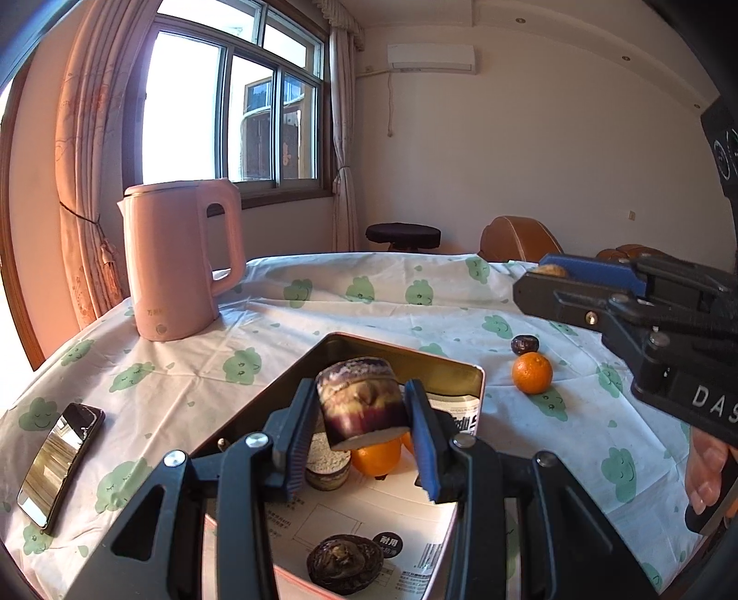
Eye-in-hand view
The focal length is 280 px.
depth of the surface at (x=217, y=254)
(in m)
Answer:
About 1.234m.
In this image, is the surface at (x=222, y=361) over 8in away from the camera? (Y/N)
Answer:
Y.
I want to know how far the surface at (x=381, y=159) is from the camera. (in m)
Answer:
About 2.306m.
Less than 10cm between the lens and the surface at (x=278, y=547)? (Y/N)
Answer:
N.
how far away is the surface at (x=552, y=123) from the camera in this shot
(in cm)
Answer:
About 162.6cm.
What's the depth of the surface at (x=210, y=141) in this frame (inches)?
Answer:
About 43.3in.
